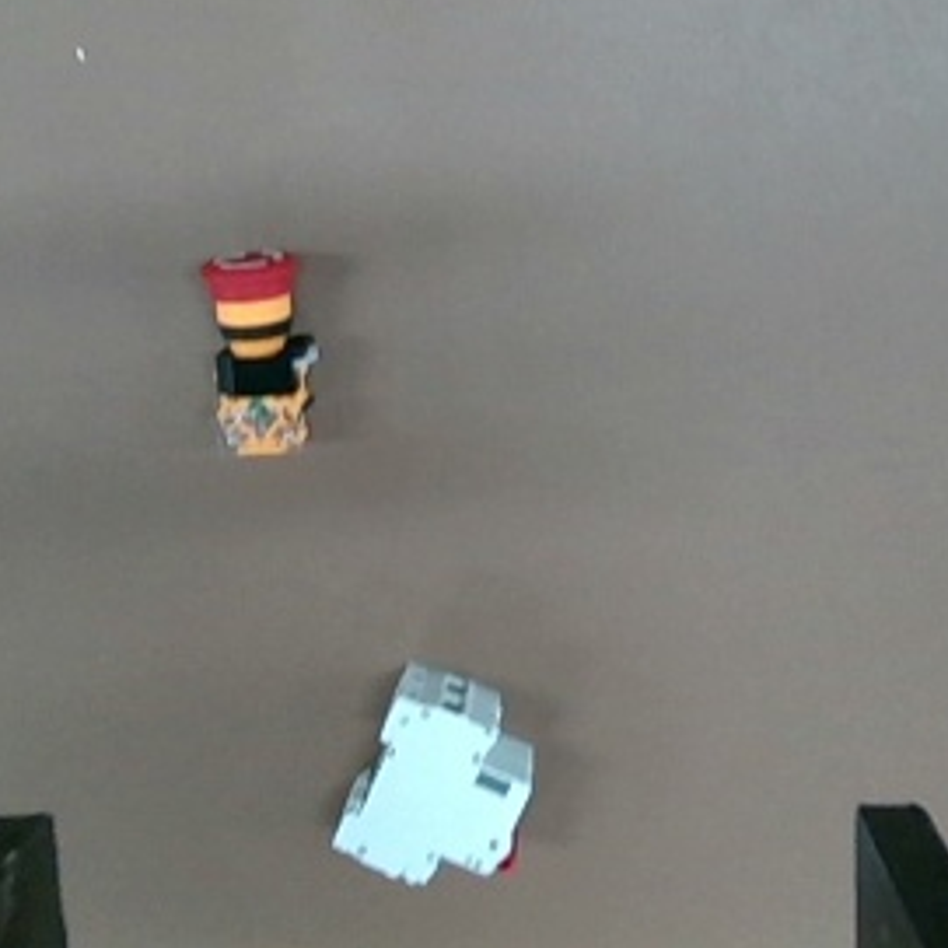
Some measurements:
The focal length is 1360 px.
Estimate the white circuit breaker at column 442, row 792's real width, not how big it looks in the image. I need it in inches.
Approx. 2.4 in.
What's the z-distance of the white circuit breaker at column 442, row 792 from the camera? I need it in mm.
Approx. 553 mm.
